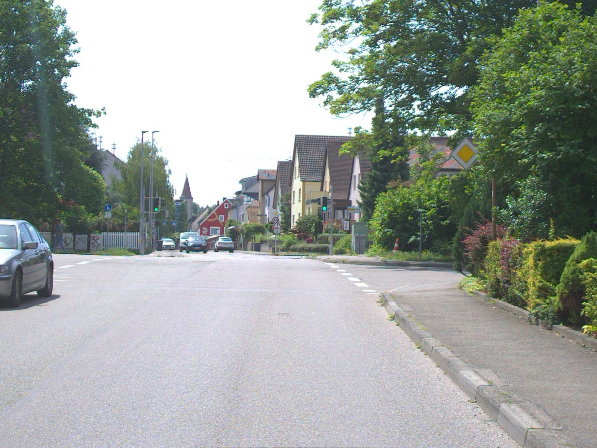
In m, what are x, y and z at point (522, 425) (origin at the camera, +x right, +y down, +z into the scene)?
(1.50, 1.34, 8.60)

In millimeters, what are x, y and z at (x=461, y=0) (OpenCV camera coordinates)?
(5662, -7708, 44404)

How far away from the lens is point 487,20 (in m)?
42.0

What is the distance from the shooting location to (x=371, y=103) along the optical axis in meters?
45.3

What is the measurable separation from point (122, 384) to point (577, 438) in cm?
458

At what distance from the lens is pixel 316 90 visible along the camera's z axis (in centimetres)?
4392

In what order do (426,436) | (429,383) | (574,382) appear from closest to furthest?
(426,436), (574,382), (429,383)

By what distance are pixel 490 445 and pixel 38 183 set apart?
5782 centimetres

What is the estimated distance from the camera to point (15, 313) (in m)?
19.0

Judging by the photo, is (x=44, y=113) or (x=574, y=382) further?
(x=44, y=113)

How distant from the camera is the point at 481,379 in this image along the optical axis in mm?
10722

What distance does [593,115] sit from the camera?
56.0 feet

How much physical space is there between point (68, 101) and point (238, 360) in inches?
2087

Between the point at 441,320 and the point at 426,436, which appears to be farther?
the point at 441,320

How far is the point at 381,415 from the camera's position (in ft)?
31.4

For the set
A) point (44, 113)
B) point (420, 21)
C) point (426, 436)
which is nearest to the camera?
point (426, 436)

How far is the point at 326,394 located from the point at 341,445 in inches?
93.0

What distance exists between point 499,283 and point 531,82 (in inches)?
201

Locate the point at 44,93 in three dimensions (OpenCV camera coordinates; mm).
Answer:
(-12632, -6455, 63361)

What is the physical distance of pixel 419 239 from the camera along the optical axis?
5122cm

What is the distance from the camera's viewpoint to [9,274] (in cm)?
1981

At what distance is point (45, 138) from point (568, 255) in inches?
2089

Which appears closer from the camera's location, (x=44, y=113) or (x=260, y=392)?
(x=260, y=392)
